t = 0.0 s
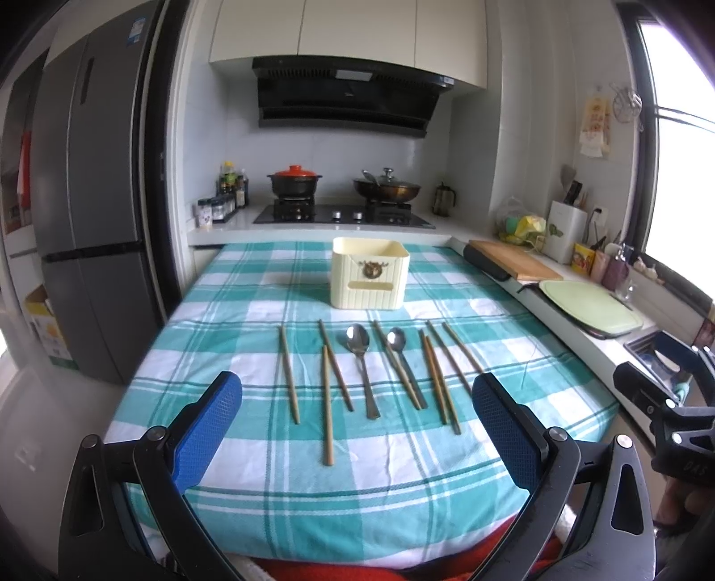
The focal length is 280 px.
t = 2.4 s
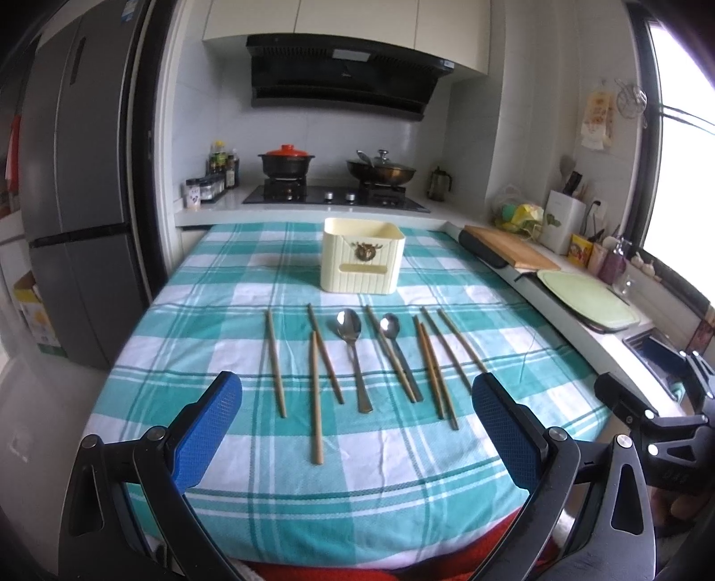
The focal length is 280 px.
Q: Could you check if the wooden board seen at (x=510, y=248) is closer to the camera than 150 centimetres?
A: yes
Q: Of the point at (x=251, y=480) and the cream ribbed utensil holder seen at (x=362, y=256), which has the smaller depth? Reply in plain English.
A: It looks like the point at (x=251, y=480) is nearer.
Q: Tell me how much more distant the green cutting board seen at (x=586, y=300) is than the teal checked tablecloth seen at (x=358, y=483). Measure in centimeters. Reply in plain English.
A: By about 28.8 centimetres.
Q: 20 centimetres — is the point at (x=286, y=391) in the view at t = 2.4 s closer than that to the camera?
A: no
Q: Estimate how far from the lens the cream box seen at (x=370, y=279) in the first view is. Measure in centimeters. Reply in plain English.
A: 57.2 centimetres or so.
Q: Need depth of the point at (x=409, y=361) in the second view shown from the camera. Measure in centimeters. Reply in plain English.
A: Approximately 41.6 centimetres.
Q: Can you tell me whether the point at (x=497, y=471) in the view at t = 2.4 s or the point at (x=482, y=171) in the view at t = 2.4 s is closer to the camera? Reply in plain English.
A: The point at (x=497, y=471) in the view at t = 2.4 s is closer.
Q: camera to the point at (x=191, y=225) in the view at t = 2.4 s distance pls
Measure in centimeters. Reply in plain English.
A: Depth: 84.3 centimetres.
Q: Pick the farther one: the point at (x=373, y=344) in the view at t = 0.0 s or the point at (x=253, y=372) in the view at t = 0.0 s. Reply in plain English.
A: The point at (x=373, y=344) in the view at t = 0.0 s.
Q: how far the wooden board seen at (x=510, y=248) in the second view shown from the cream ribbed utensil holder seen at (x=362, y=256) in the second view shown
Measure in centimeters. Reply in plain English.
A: I'd say 51.2 centimetres.
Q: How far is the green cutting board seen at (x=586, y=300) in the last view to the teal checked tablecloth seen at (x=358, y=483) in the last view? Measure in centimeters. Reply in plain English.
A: About 68.2 centimetres, straight-line.
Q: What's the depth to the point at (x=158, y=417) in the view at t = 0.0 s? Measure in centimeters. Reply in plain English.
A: Roughly 28.7 centimetres from the viewpoint.
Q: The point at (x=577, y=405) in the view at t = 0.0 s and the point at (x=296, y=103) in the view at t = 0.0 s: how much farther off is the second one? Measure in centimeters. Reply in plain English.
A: 72.2 centimetres.
